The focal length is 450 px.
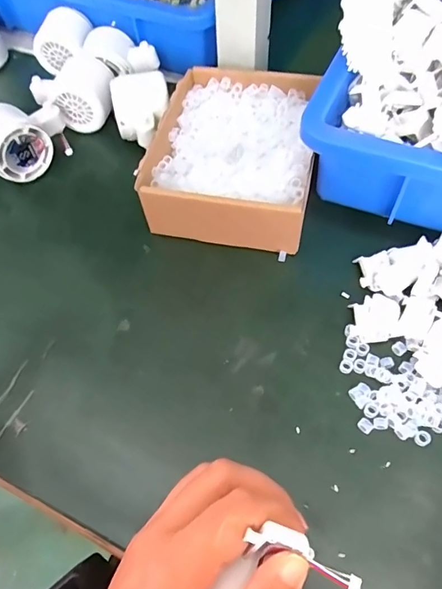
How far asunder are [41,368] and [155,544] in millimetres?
175

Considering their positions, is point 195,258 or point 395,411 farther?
point 195,258

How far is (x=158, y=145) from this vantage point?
0.387 meters

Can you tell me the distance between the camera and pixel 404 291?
340 mm

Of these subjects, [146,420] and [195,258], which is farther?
[195,258]

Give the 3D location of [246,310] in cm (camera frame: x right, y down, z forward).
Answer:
(2.0, 1.3, 35.1)

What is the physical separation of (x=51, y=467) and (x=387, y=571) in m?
0.211

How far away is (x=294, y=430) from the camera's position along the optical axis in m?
0.295

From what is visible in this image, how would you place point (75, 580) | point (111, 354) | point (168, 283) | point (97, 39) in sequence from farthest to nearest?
1. point (97, 39)
2. point (168, 283)
3. point (111, 354)
4. point (75, 580)

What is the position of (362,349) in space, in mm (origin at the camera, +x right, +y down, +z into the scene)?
(101, 39, 321)

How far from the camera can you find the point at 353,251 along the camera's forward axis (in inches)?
14.51

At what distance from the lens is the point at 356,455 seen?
285 mm

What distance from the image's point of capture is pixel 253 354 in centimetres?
32.8

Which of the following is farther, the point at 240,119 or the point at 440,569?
the point at 240,119

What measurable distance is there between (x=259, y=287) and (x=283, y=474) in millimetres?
144

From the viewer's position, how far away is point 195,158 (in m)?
0.396

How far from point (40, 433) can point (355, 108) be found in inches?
12.87

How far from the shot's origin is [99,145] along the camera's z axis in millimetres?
475

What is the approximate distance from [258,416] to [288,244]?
14.2 cm

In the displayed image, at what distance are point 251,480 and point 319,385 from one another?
0.373 ft

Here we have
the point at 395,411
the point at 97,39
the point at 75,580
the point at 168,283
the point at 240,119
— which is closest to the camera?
the point at 75,580

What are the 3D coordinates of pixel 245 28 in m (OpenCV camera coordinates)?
(0.022, -0.240, 0.407)

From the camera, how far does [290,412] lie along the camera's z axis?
30.1 cm
